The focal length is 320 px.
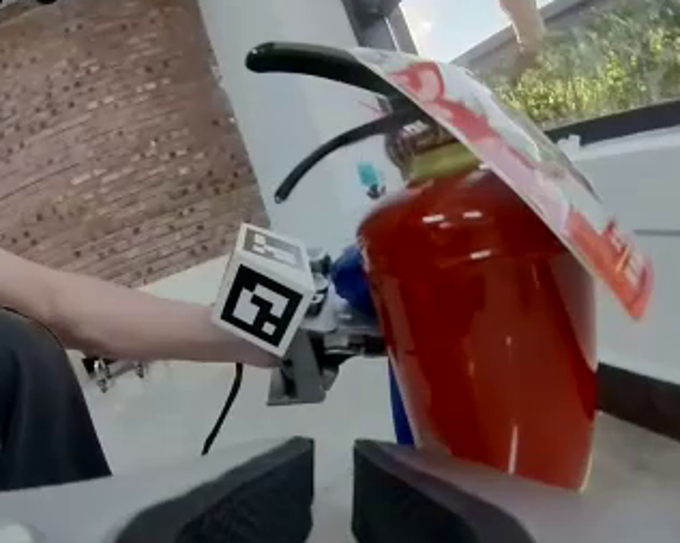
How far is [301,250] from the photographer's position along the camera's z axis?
28.9 cm

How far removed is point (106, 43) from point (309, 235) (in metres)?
1.854

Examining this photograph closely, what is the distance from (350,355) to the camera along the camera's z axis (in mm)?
280

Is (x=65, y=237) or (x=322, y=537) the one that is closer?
(x=322, y=537)

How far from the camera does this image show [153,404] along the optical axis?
0.954 m

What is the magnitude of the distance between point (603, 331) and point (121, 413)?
1.347m

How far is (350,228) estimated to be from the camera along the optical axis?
1015 millimetres

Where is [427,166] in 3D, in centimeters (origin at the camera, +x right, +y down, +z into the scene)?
(4.5, -5.4, 16.1)

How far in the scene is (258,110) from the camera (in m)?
1.401

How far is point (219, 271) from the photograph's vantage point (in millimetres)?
1917

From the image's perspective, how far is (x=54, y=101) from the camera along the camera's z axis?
1441 millimetres

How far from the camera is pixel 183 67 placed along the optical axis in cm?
173.7

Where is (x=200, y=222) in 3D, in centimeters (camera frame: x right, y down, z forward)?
(-84.6, -30.4, 186.4)

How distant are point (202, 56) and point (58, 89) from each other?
92.8 centimetres

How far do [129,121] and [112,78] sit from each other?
31.8cm

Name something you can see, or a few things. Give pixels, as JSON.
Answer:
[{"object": "hanging tag", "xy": [522, 172]}]

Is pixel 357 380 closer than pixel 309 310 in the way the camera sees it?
No

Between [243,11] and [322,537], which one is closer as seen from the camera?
[322,537]
